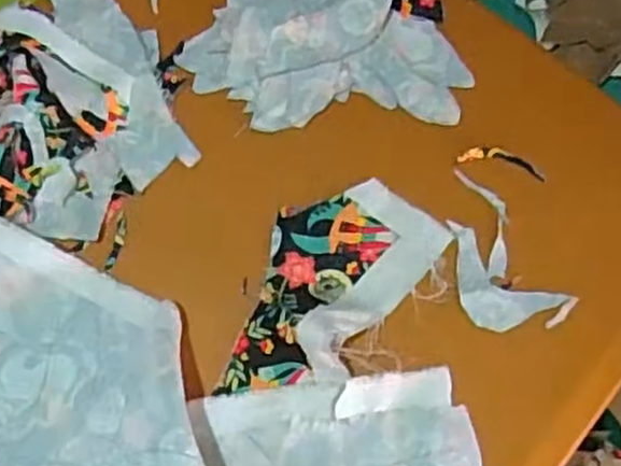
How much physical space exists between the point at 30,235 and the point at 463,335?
11.05 inches

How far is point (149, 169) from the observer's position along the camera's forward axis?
54.8 centimetres

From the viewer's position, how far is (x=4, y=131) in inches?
21.92

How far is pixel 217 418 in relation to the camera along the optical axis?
0.479m

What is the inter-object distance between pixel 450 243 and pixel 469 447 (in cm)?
12.7

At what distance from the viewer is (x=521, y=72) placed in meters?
0.569

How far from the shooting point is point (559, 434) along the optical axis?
1.572 feet

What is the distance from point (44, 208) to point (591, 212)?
357 mm

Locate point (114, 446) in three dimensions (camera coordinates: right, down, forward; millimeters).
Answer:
(-111, 120, 455)

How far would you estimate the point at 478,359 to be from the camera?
49.4cm

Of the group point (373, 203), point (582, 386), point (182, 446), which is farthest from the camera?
point (373, 203)

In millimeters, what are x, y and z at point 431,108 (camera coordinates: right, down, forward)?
(83, -86, 561)

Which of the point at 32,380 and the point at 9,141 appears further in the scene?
the point at 9,141

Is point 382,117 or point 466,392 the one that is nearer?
point 466,392

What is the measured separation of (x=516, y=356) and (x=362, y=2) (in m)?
0.265

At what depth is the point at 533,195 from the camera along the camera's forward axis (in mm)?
531

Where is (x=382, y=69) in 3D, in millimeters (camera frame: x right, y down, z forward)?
(50, -114, 568)

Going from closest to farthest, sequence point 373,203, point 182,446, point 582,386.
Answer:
point 182,446, point 582,386, point 373,203

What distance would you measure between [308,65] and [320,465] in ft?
0.887

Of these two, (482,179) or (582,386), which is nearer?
(582,386)

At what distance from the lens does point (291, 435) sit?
473 millimetres

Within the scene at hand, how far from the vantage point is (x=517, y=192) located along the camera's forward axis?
532 millimetres

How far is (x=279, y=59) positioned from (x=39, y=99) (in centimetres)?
16.6
